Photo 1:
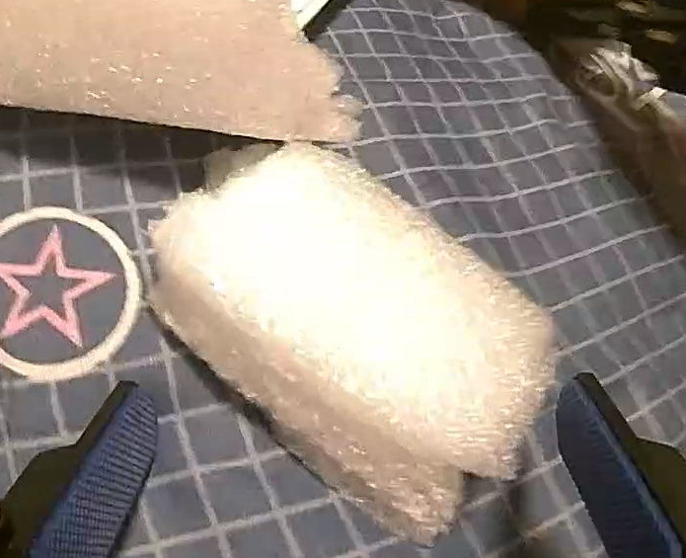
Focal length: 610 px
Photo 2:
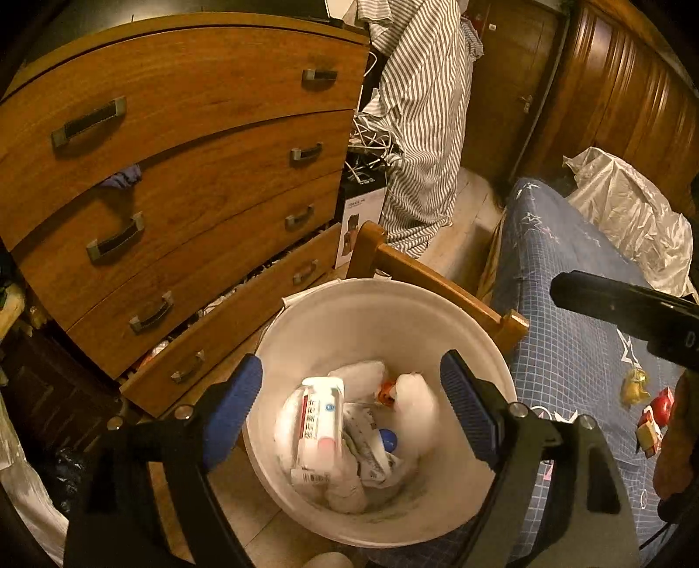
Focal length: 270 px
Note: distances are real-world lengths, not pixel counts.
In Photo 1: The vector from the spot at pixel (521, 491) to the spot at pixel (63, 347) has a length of 10.7 cm.
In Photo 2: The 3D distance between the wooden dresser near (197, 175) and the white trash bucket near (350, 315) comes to 32.1 cm.
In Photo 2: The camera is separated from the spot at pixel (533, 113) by 152.5 cm.
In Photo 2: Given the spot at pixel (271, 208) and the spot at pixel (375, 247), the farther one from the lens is the spot at pixel (271, 208).
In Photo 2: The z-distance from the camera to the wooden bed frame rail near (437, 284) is 30.8 cm.
